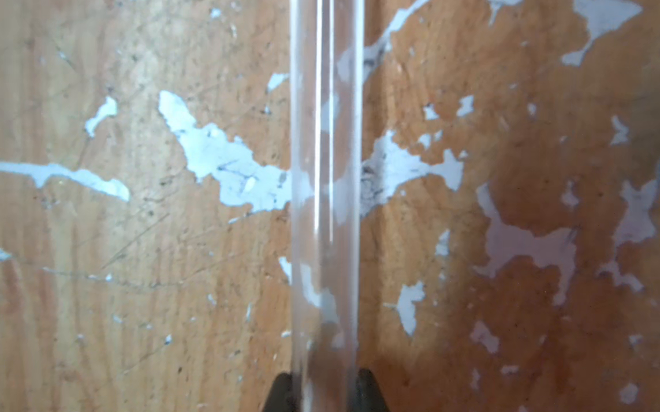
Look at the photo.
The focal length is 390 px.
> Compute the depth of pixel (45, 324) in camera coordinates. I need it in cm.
10.7 cm
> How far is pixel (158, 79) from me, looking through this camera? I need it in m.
0.084 m
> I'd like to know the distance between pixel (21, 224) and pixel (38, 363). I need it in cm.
4.0 cm
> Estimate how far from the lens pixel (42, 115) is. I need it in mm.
88 mm
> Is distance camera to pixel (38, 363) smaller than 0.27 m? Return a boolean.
True
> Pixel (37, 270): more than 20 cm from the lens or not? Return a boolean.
False
